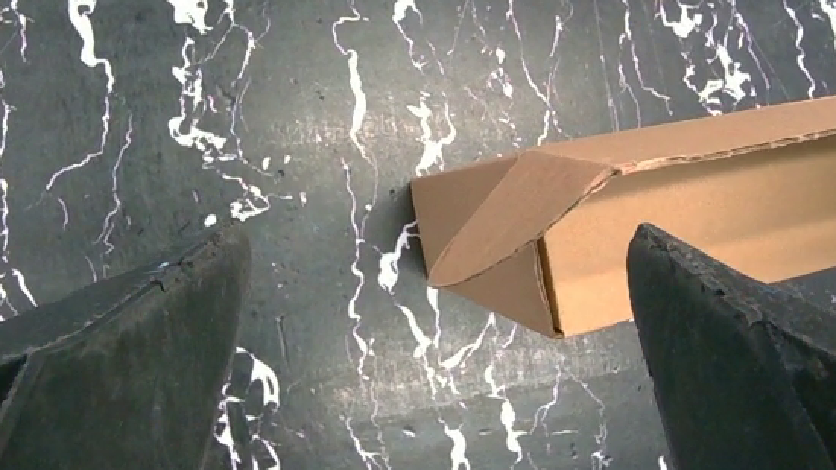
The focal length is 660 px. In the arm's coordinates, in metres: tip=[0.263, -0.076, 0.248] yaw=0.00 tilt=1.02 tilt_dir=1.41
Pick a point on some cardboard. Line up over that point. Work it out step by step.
Cardboard: pixel (801, 186)
Spot straight below the gripper: (336, 227)
Gap right in the picture ≈ 0.147 m
Gap up in the picture ≈ 0.015 m
Picture right, in the arm's axes = (cos(yaw), sin(yaw)) = (cos(0.00), sin(0.00)) = (1.000, 0.000)
Picture up, in the arm's axes = (-sin(yaw), cos(yaw)) = (0.000, 1.000)
Move = gap right × picture right + gap up × picture up = 0.147 × (1.000, 0.000) + 0.015 × (0.000, 1.000) = (0.147, 0.015) m
Target = tip + move = (0.263, -0.076) + (0.147, 0.015) = (0.410, -0.061) m
Distance to move = √(0.147² + 0.015²) = 0.148 m
Lined up already (within 0.02 m)? 0.148 ≥ 0.02, so no
